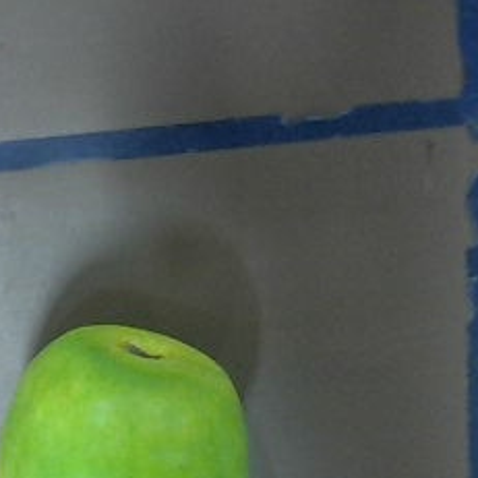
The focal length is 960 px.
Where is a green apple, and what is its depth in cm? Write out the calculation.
Location: (123, 460)
Endpoints: (1, 442), (247, 477)
Apparent span = sqrt((247 - 1)^2 + (477 - 442)^2) = 248 px
Real span: about 7.5 cm
Depth = focal length * real span / apparent span = 960 * 7.5 / 248 = 29.0 cm
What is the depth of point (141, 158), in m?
0.32
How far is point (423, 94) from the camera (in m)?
0.31
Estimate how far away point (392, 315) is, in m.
0.33
